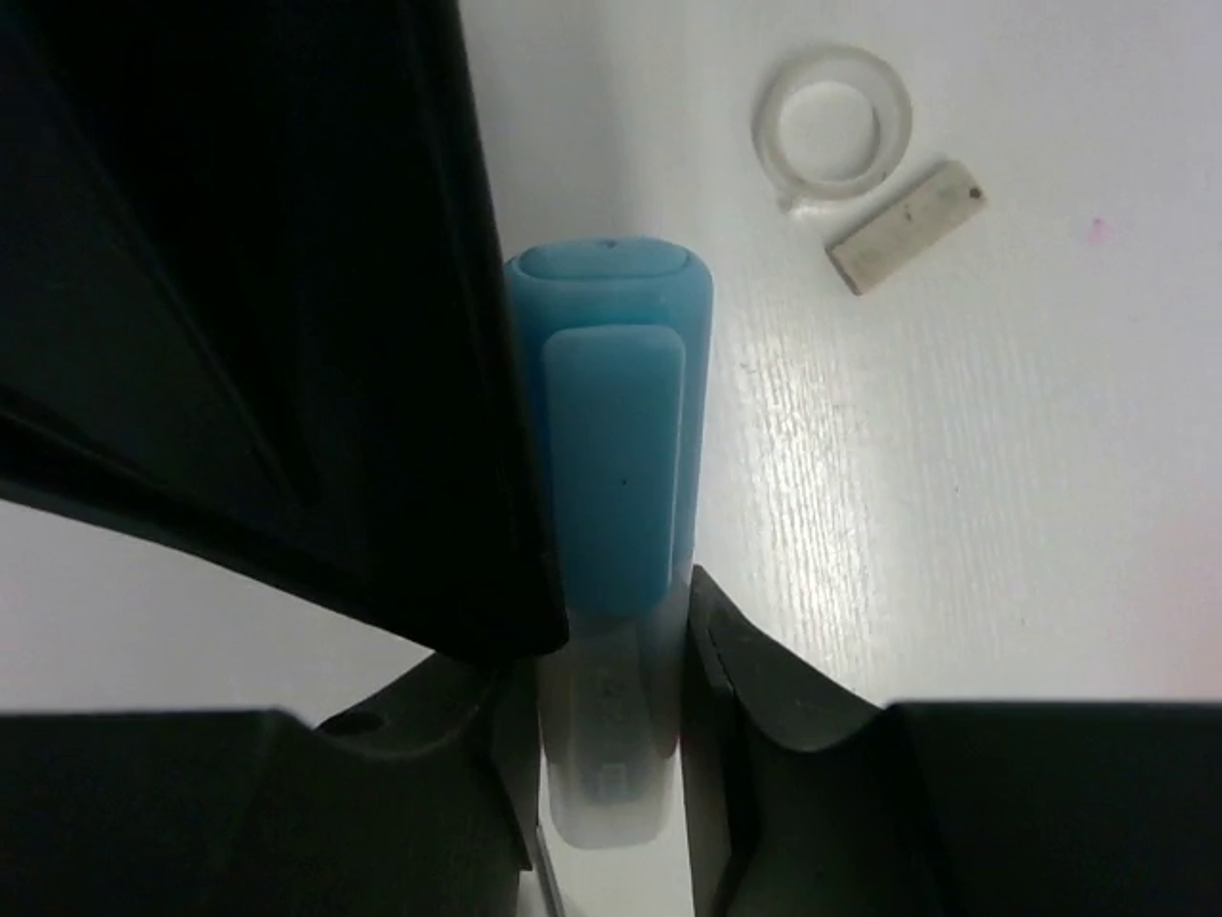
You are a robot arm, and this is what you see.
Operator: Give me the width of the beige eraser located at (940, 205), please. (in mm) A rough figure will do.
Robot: 19 mm.
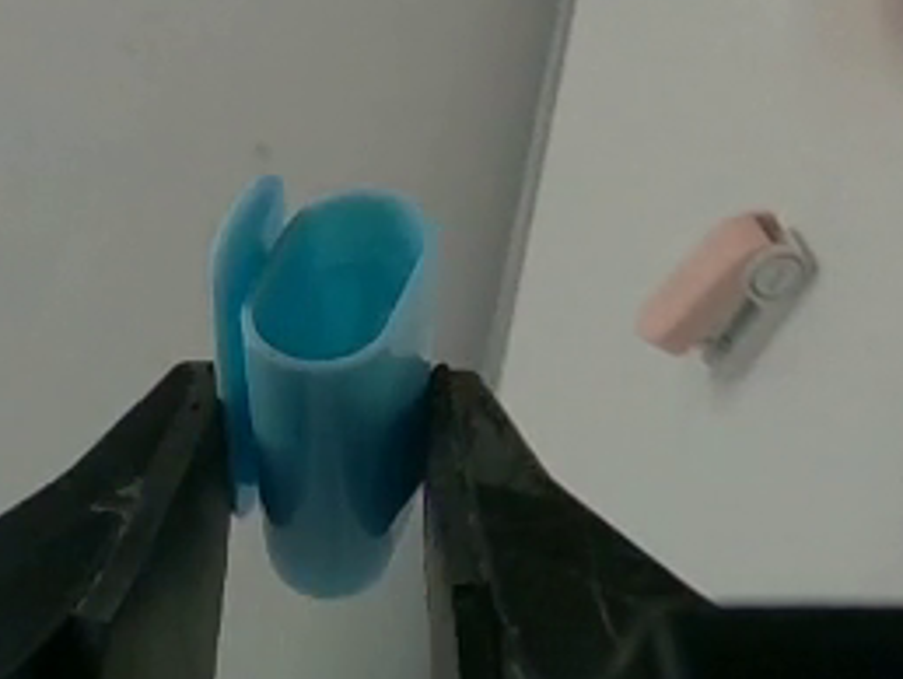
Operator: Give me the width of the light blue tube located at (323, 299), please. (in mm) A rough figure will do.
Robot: 19 mm.
